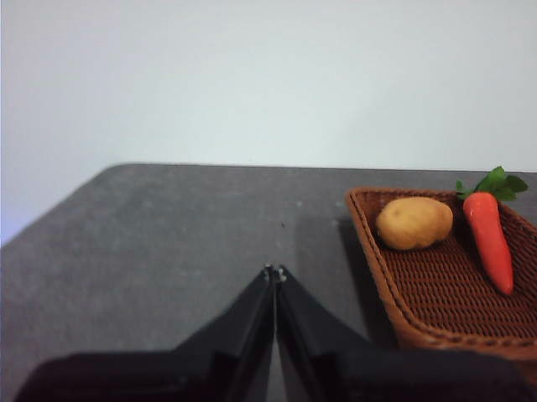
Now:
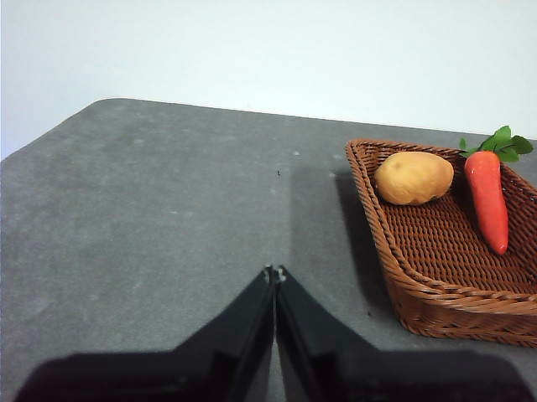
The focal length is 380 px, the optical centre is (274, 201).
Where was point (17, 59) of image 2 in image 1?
[32, 133]
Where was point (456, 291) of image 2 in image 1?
[462, 340]
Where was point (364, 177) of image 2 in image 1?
[364, 226]
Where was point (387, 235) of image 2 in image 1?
[390, 286]
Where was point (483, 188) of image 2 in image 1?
[483, 229]
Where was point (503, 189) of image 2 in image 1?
[504, 228]
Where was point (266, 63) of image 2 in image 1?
[265, 120]
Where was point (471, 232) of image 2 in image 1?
[477, 273]
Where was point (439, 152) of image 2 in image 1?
[436, 196]
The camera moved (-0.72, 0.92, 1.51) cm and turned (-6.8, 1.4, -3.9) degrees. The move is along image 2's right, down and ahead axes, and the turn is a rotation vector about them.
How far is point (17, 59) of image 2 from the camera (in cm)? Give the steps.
In image 1: (32, 133)
Lens distortion: small
Corrected for the turn = (32, 133) rotated by (6.8, -1.4, 3.9) degrees = (18, 66)
Shift in y = 66 − 59 = 7 px, too small to triangulate
Depth ≈ 68.8 cm
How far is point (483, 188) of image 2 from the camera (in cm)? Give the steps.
In image 1: (483, 229)
Lens distortion: small
Corrected for the turn = (483, 229) rotated by (6.8, -1.4, 3.9) degrees = (469, 197)
Shift in x = 469 − 483 = -14 px
Pixels from centre = 469 − 274 = 195 px
Depth = (focal length × move right − pixels from centre × move ahead) / shift = (380 × (-0.72) − 195 × 1.51) / (-14) = (-273.6 − 294.45) / (-14) = -568.05 / (-14) = 40.6 cm
